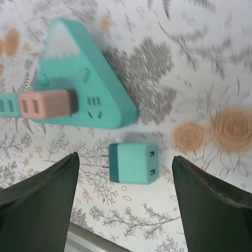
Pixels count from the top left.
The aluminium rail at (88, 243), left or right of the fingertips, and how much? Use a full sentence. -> With respect to the gripper tips, the lateral displacement of the aluminium rail at (88, 243) is 5.0 cm left.
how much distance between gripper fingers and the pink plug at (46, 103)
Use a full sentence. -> From the fingertips, the distance to the pink plug at (46, 103) comes to 10.1 cm.
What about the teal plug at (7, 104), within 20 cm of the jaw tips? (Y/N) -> Y
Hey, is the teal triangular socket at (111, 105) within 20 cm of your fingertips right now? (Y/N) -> Y
